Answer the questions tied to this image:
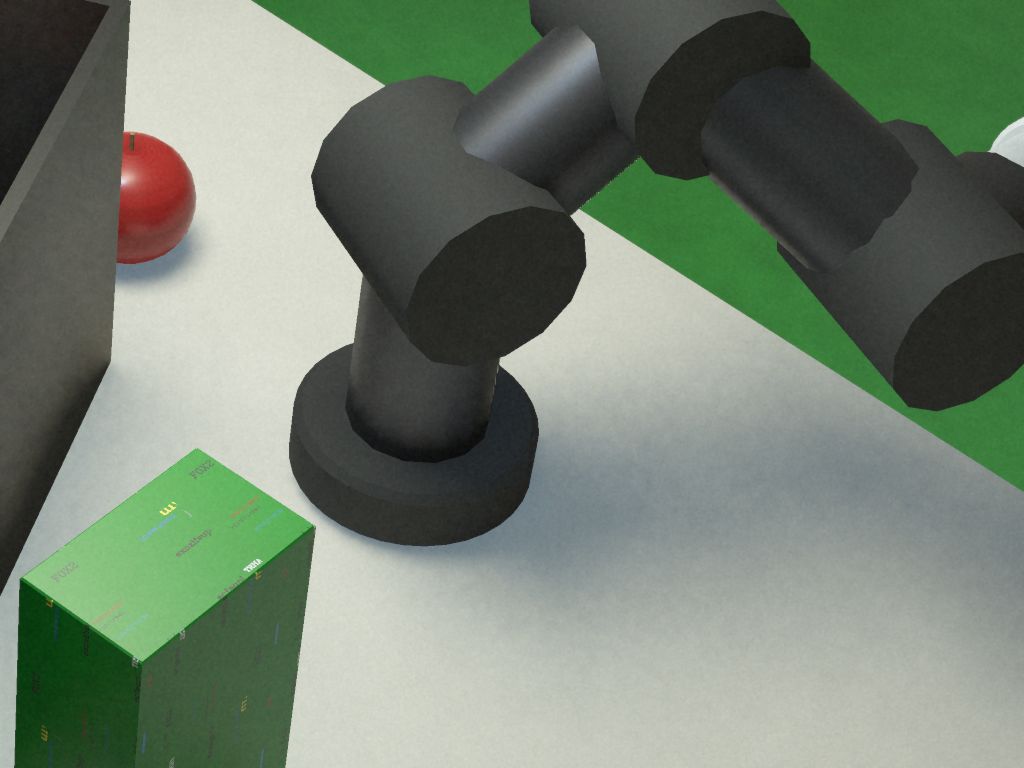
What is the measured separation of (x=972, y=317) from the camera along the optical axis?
1262 millimetres

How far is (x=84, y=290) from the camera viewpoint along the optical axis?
1.333 m

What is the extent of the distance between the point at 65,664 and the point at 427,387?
28.5cm

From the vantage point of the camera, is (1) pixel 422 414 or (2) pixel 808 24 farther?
(2) pixel 808 24

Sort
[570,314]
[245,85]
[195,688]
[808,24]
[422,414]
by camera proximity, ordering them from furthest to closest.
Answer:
[808,24]
[245,85]
[570,314]
[422,414]
[195,688]

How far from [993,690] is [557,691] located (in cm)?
20.9

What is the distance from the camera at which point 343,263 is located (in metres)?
1.512

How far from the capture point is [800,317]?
2.802 meters

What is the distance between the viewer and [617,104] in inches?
49.41

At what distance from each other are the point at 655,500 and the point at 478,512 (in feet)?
0.333

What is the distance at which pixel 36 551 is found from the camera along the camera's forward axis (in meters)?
1.332

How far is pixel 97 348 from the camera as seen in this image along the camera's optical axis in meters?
1.393

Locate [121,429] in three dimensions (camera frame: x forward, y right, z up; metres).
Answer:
(1.399, -0.190, -0.022)

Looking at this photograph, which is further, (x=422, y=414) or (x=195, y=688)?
(x=422, y=414)

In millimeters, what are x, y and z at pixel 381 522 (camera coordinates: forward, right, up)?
(1354, -62, -65)

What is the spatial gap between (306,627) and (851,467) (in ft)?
0.998

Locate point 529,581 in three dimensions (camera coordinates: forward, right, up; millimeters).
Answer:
(1361, 8, -94)

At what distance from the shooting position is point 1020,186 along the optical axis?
1.324 m

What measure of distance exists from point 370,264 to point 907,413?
150.8cm

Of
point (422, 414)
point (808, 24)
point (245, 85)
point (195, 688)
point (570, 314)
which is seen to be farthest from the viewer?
point (808, 24)

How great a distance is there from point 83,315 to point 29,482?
0.085 metres

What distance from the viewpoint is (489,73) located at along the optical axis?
302.5cm

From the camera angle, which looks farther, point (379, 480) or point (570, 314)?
point (570, 314)
